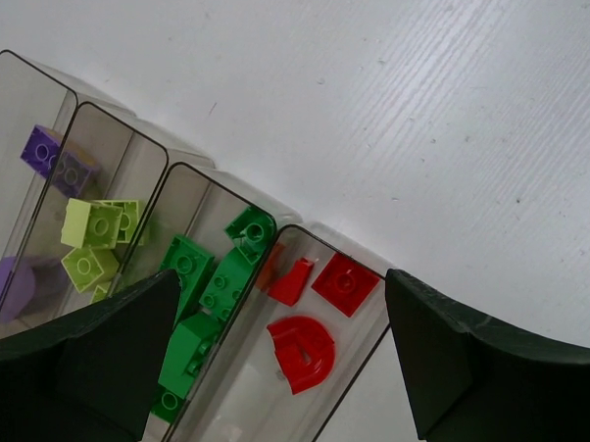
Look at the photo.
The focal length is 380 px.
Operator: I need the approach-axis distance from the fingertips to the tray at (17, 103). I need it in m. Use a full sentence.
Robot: The gripper's remaining advance to be level with the tray at (17, 103) is 0.211 metres.
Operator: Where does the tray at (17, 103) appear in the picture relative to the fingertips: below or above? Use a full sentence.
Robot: The tray at (17, 103) appears above the fingertips in the picture.
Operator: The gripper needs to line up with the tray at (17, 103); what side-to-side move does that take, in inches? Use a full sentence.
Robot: To line the gripper up with the tray at (17, 103), it needs to move 9.1 inches to the left.
